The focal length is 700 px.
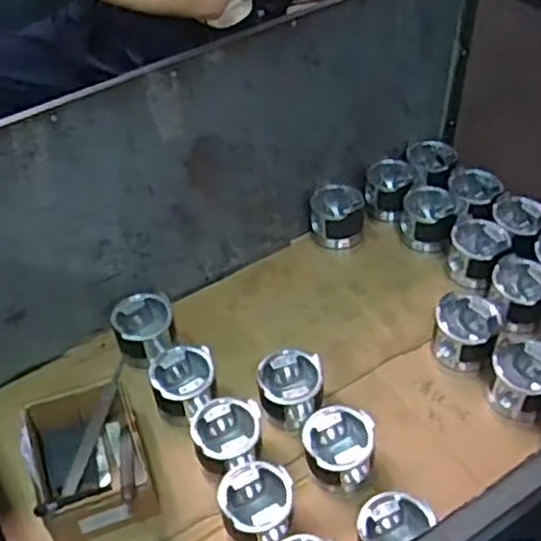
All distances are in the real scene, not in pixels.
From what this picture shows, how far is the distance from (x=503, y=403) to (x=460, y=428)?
0.243 feet

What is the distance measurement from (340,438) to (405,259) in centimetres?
41.2

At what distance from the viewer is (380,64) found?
47.18 inches

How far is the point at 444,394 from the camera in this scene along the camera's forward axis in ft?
3.634

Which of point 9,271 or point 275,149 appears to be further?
point 275,149

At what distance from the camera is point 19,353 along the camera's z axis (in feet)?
3.722

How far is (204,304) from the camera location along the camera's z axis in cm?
127.6

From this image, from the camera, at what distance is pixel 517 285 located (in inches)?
46.48

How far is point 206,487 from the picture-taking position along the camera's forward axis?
40.43 inches

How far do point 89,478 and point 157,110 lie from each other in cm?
54.4

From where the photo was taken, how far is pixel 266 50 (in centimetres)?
103.7

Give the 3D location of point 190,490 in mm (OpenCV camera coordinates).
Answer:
(-118, 323, 1029)

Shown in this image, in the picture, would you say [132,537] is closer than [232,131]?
Yes

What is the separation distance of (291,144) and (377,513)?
60.9 cm

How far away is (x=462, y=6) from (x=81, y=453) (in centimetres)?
95.8

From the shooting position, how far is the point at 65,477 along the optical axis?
101.1 cm

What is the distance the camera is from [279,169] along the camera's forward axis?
4.009 feet

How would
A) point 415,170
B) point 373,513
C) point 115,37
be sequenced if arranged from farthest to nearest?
point 415,170 → point 115,37 → point 373,513

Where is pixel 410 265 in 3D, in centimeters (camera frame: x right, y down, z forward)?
(25.2, -0.8, 127.7)

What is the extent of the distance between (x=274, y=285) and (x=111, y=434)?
15.06 inches

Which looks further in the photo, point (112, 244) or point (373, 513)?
point (112, 244)

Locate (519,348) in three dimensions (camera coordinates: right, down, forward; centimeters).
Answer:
(37.5, 11.9, 107.5)

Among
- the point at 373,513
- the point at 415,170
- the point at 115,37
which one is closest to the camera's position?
the point at 373,513
